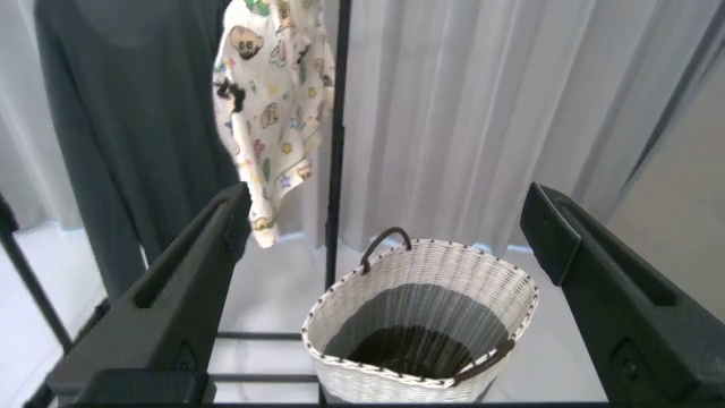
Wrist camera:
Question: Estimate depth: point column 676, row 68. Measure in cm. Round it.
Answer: From the viewpoint of this photo, point column 676, row 68 is 118 centimetres away.

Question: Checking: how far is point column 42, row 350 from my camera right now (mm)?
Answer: The estimated depth of point column 42, row 350 from the camera is 1002 millimetres.

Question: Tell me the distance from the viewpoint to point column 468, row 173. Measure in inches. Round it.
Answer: The depth of point column 468, row 173 is 56 inches.

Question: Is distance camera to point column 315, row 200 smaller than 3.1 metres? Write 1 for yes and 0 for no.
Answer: 1

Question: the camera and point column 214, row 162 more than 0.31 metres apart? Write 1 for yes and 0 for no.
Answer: 1

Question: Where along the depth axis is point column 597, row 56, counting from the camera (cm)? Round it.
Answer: Point column 597, row 56 has a depth from the camera of 120 centimetres.

